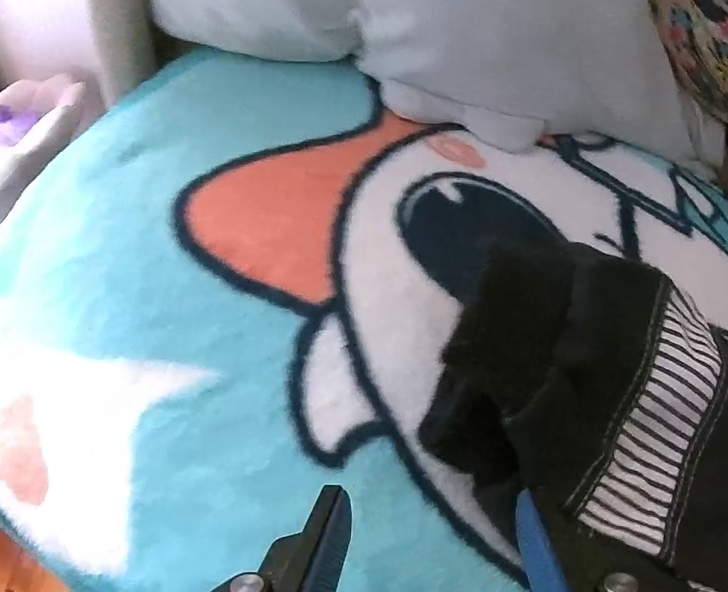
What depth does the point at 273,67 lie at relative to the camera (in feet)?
0.975

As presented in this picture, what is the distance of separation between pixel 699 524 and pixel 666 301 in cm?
9.8

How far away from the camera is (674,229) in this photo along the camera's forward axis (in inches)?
9.69

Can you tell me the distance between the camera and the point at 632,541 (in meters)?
0.131

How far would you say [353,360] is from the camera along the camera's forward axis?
0.601 ft

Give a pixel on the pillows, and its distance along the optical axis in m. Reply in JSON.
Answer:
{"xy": [424, 6], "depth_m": 0.219}

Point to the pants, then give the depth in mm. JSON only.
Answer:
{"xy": [720, 444], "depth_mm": 143}

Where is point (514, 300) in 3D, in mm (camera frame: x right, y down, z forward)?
(57, 1, 166)

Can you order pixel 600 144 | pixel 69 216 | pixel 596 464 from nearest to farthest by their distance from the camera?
pixel 596 464 → pixel 69 216 → pixel 600 144

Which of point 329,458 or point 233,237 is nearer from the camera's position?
point 329,458

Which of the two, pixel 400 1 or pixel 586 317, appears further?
pixel 400 1

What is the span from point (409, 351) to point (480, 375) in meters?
0.040

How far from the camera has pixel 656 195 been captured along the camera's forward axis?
260 millimetres

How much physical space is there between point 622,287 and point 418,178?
0.125m

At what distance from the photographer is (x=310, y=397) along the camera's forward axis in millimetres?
175

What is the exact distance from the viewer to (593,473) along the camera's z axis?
0.141 m

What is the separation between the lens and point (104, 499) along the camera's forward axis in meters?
0.149

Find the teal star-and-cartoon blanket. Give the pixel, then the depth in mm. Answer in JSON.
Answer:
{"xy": [157, 444], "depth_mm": 162}

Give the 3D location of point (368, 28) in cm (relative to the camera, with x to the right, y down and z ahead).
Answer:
(-0.4, -17.0, 25.2)

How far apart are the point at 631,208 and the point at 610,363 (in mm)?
150
